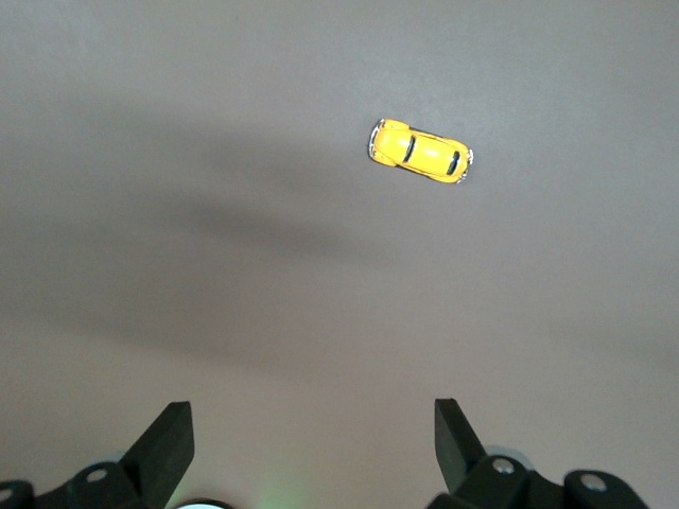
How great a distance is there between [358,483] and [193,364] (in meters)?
0.295

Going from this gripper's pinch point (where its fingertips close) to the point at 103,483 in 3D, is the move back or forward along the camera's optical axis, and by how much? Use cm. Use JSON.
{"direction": "back", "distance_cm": 6.4}

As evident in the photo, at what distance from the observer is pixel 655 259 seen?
480 mm

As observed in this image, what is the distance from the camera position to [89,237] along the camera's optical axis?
1.636 feet

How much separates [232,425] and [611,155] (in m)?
0.584

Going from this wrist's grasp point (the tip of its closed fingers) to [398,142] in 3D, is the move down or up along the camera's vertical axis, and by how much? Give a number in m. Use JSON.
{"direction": "up", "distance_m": 0.176}

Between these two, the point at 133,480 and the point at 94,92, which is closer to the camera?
the point at 133,480

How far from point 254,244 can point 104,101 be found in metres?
0.227

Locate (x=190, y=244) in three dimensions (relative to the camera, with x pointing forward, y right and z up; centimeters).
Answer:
(49.7, -18.4, 1.4)

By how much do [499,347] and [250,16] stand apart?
479 millimetres

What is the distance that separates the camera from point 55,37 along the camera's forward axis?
0.432 m

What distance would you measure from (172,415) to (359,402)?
0.451 m

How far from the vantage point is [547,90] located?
42.9cm

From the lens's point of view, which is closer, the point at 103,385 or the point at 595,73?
the point at 595,73

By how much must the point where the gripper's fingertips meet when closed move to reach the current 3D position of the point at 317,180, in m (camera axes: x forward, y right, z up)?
(0.304, -0.017, 0.146)

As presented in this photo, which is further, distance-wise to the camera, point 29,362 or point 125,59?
point 29,362

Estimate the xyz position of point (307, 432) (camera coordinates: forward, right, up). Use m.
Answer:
(0.574, -0.049, -0.247)

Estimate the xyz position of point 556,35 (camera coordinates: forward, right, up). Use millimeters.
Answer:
(413, 218, 224)

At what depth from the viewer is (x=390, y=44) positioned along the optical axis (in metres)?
0.423

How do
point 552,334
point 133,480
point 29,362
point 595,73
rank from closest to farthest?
1. point 133,480
2. point 595,73
3. point 552,334
4. point 29,362

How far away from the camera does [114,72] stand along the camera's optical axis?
1.446ft

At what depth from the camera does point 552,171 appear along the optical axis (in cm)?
45.4

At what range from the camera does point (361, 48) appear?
42.5 centimetres

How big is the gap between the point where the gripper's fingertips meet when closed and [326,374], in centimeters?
39.3

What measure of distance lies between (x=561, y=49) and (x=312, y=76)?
0.258m

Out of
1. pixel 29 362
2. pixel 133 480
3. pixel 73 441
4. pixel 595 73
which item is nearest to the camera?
pixel 133 480

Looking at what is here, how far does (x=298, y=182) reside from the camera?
0.470m
